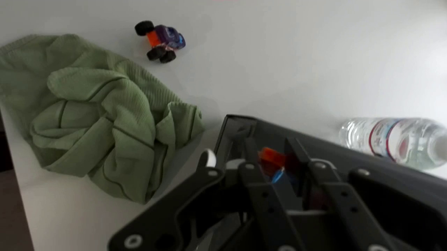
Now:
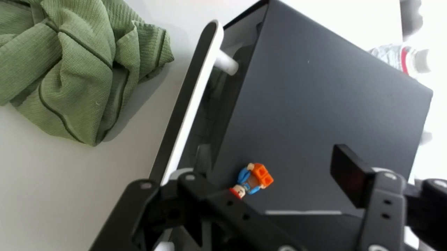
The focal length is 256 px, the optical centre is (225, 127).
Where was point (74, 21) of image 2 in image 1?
[123, 116]
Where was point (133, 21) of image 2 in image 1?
[169, 103]
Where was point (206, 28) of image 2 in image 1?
[203, 154]
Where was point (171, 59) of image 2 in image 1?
[202, 131]
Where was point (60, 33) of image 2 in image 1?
[113, 129]
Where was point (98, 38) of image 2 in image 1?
[141, 128]
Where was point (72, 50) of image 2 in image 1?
[122, 141]
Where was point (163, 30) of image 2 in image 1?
[194, 107]
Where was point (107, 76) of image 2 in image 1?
[150, 155]
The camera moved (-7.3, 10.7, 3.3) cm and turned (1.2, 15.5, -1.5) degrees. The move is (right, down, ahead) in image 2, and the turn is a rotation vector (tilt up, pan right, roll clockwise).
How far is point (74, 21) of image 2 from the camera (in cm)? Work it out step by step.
Same point in image 1: (123, 116)
Lens distortion: small
Without the rotation = (123, 116) rotated by (-1.2, -15.5, 1.5) degrees = (31, 116)
Shift in y = 116 - 21 = 95 px
Pixels from centre = 116 - 127 = -11 px
Depth = (focal length · move down - pixels from centre · move ahead) / shift = (256 · 10.7 - (-11) · 3.3) / 95 = (2739.2 - (-36.3)) / 95 = 2775.5 / 95 = 29.2 cm
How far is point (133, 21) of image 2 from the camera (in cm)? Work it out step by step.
Same point in image 1: (169, 103)
Lens distortion: small
Without the rotation = (169, 103) rotated by (-1.2, -15.5, 1.5) degrees = (91, 104)
Shift in y = 104 - 21 = 83 px
Pixels from centre = 104 - 127 = -23 px
Depth = (focal length · move down - pixels from centre · move ahead) / shift = (256 · 10.7 - (-23) · 3.3) / 83 = (2739.2 - (-75.9)) / 83 = 2815.1 / 83 = 33.9 cm
